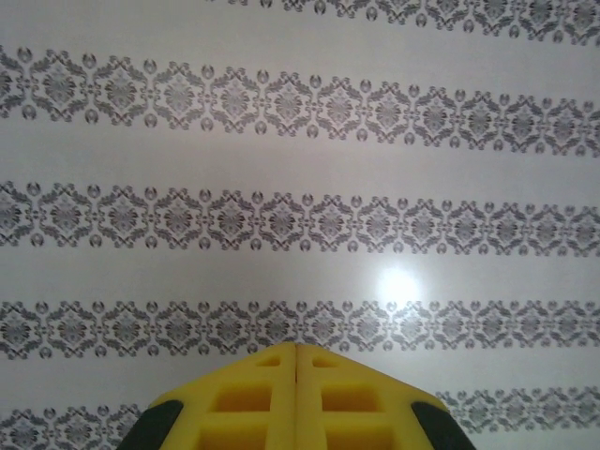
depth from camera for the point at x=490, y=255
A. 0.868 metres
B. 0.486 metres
B
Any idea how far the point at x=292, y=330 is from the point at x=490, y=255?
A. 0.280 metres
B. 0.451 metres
A
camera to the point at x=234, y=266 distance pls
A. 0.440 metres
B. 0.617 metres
A
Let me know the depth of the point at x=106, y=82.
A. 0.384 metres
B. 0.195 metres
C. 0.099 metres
A
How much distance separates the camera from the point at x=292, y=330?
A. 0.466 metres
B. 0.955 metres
A
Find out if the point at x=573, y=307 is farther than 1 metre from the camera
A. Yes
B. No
B
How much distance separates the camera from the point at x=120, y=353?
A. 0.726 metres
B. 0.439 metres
B
